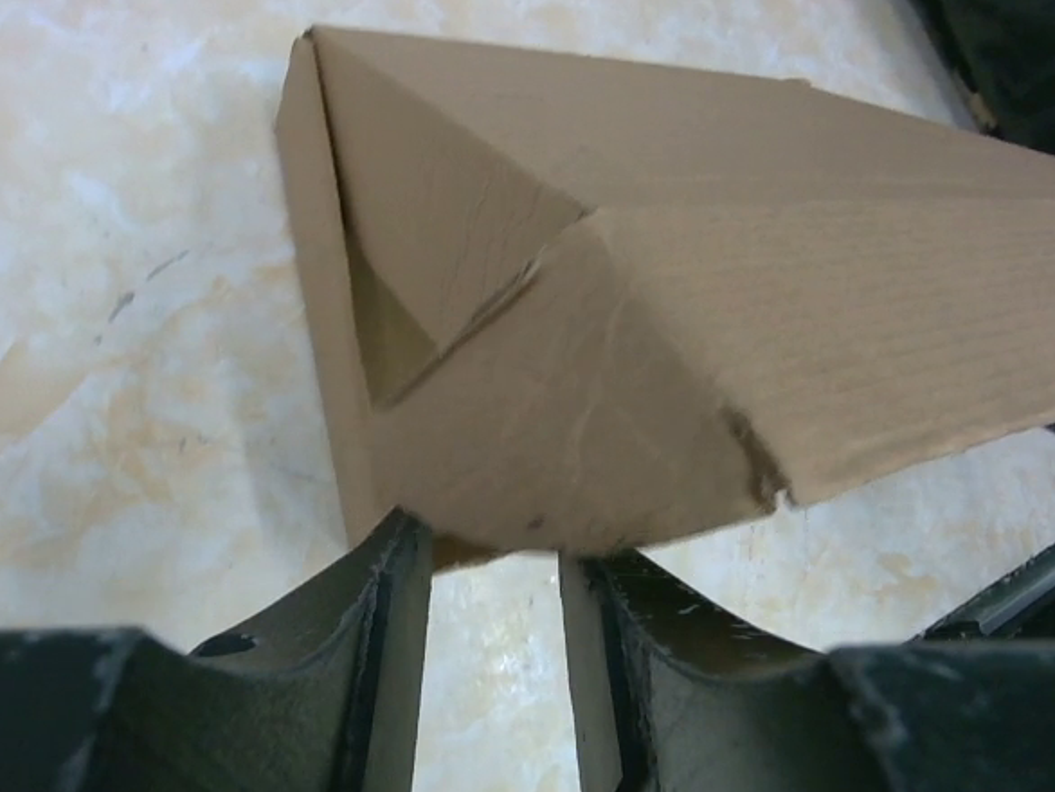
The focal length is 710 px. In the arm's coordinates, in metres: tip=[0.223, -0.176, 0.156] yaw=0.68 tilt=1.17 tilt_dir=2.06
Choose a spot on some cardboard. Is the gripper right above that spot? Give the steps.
Cardboard: at (627, 301)
Spot straight below the gripper: (503, 509)
Offset right in the image ≈ -0.003 m
Offset up in the image ≈ 0.024 m
Image right, in the arm's axes = (cos(yaw), sin(yaw)) = (cos(0.68), sin(0.68)) = (0.778, 0.629)
Image up, in the arm's axes = (-sin(yaw), cos(yaw)) = (-0.629, 0.778)
Move = offset right * image right + offset up * image up = -0.003 * (0.778, 0.629) + 0.024 * (-0.629, 0.778) = (-0.017, 0.017) m
Target = tip + move = (0.223, -0.176) + (-0.017, 0.017) = (0.206, -0.159) m
Distance to move = sqrt((-0.017)^2 + 0.017^2) = 0.024 m
Lined up (within 0.02 m)? 0.024 >= 0.02, so no
